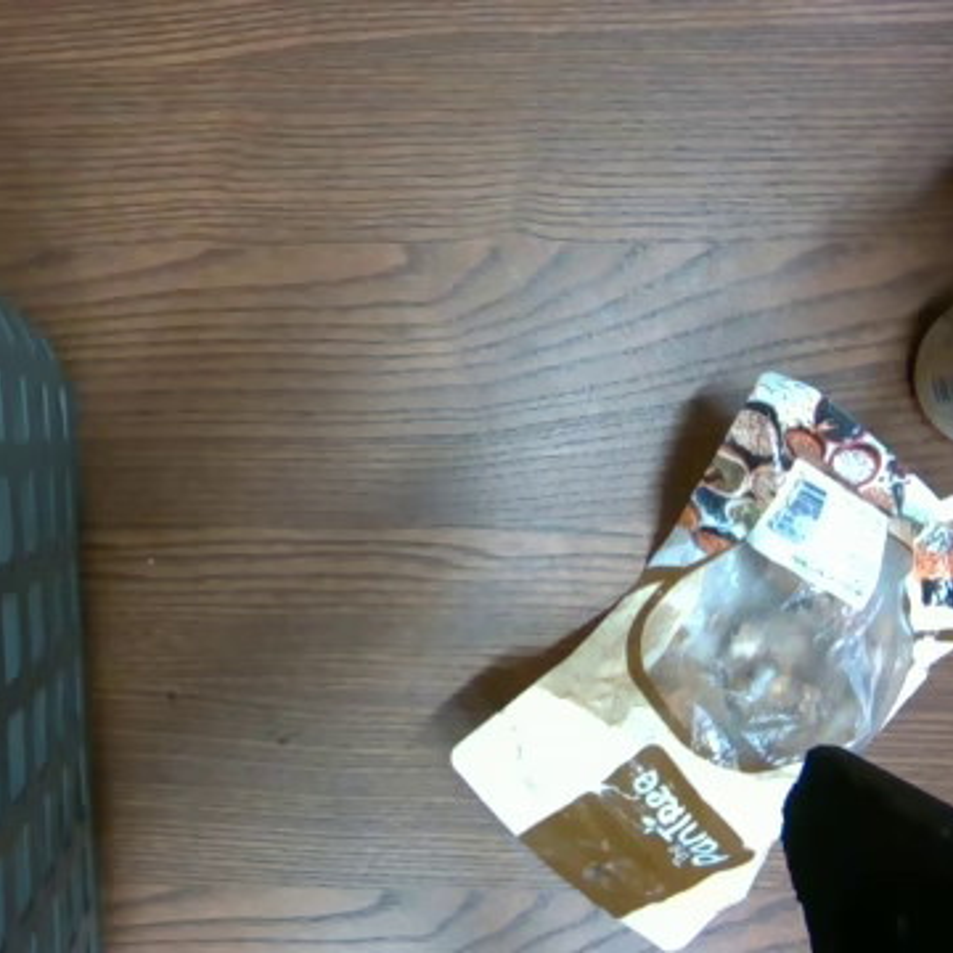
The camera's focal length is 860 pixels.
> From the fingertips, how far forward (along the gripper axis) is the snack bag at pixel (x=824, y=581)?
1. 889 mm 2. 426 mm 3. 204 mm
3
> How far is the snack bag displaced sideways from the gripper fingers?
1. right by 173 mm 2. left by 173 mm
1
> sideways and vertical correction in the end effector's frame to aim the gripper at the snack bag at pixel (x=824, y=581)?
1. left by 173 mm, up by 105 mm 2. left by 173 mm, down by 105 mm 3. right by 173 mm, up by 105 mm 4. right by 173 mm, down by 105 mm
4
